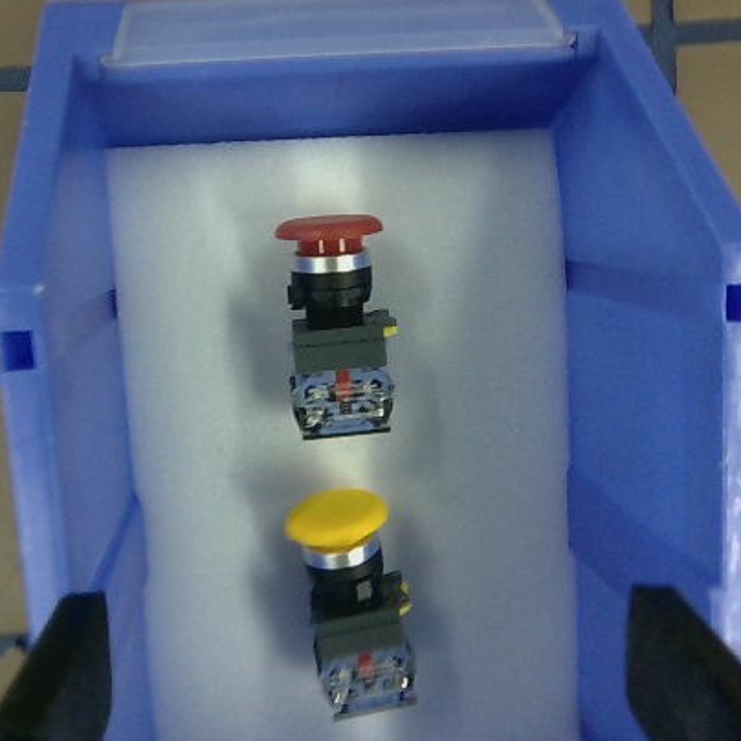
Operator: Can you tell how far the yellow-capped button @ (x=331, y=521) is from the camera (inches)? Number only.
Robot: 12.3
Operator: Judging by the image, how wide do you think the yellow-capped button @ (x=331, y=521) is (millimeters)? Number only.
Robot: 38
